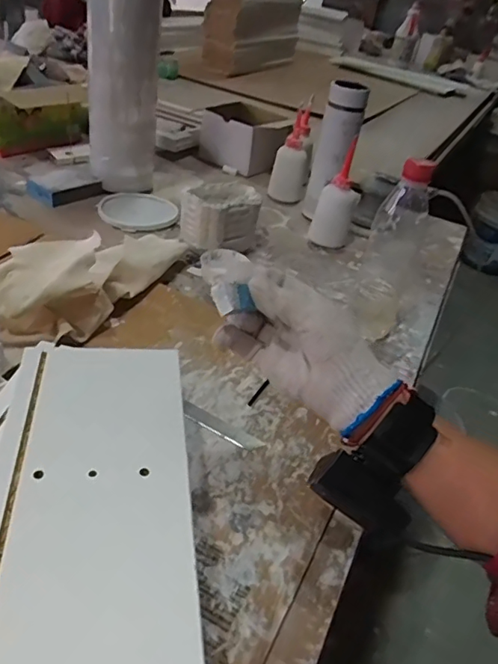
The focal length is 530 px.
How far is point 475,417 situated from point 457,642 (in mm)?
859

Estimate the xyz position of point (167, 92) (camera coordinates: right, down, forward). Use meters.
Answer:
(-0.252, -0.739, 1.636)

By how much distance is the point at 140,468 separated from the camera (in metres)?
0.342

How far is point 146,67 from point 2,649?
77.1cm

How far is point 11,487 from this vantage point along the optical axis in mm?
319

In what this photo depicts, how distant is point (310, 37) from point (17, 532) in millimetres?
2378

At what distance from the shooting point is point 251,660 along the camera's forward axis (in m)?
0.352

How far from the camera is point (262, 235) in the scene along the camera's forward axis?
872 mm

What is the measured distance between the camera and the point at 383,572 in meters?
1.171

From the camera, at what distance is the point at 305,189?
39.32 inches

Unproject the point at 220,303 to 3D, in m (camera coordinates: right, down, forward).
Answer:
(-0.021, -0.021, 0.389)

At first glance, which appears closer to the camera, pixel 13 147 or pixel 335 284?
pixel 335 284

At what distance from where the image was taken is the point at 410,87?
2.222m

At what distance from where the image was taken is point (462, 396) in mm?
1852

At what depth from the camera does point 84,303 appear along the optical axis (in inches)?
22.84

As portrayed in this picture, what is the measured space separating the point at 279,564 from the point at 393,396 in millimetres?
158

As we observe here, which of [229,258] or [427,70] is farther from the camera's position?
[427,70]

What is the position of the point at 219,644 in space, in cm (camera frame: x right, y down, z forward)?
(-2.0, 20.9, 35.5)

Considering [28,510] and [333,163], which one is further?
[333,163]

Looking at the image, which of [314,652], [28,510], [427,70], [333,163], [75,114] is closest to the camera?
[28,510]

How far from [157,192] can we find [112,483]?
72.3cm

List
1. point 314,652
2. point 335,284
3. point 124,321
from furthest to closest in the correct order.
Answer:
point 335,284 > point 124,321 > point 314,652

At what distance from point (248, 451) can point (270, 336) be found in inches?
4.99
